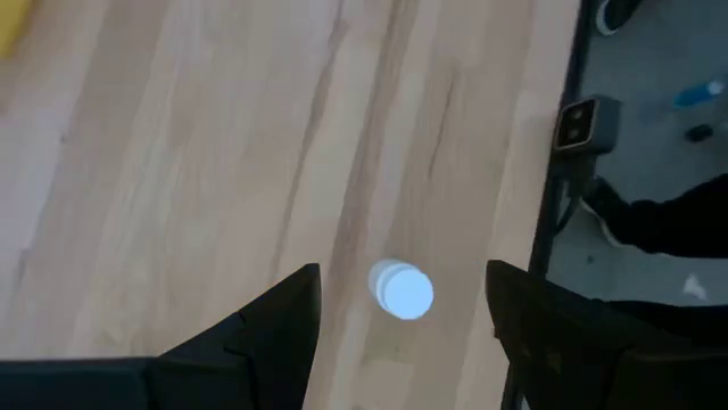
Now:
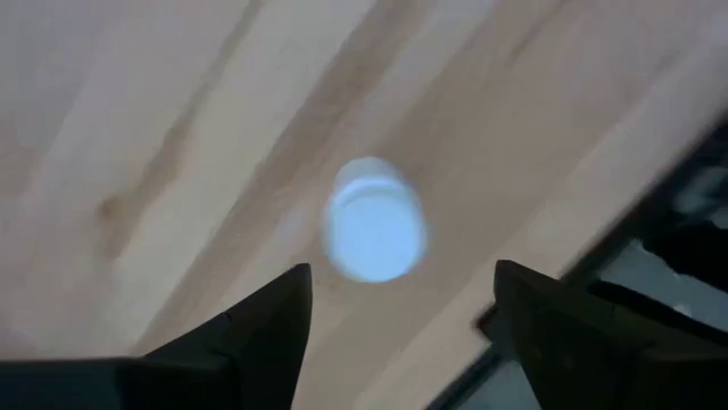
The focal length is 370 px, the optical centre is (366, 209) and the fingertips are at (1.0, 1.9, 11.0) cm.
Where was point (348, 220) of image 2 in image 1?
[389, 291]
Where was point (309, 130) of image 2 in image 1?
[342, 261]
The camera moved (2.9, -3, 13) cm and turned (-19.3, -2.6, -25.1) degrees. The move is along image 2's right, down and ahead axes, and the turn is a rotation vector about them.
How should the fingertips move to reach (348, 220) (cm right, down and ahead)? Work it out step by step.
Same point in image 1: (389, 291)
Lens distortion: small
Without the rotation = (389, 291) rotated by (19.3, 2.6, 25.1) degrees = (395, 174)
Disparity in x = 395 - 348 = 47 px
Pixels from centre = 395 - 366 = 29 px
Depth = (focal length * move right - pixels from centre * move ahead) / disparity = (370 * 2.9 - 29 * 13) / 47 = (1073 - 377) / 47 = 696 / 47 = 14.8 cm
Right of the camera = (x - centre x) * depth / focal length = (348 - 366) * 14.8 / 370 = -0.7 cm
Down from the camera = (y - centre y) * depth / focal length = (220 - 209) * 14.8 / 370 = 0.4 cm
From the fingertips = (right, down, depth) - fingertips = (-0.7, 0.4, 14.8) - (1.0, 1.9, 11.0) = (-1.7, -1.5, 3.8) cm
Between the fingers? no
